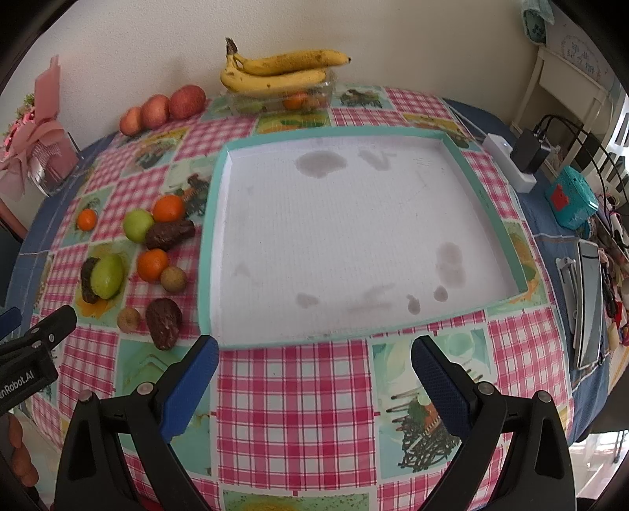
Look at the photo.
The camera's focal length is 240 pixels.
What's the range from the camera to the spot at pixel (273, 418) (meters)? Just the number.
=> 0.152
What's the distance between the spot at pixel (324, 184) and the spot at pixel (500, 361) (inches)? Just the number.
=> 9.9
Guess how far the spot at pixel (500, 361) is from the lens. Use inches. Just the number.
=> 6.3
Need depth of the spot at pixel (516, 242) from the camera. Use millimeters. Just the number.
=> 214
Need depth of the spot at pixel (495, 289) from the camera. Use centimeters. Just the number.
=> 18.8
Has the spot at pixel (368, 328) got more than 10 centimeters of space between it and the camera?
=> yes
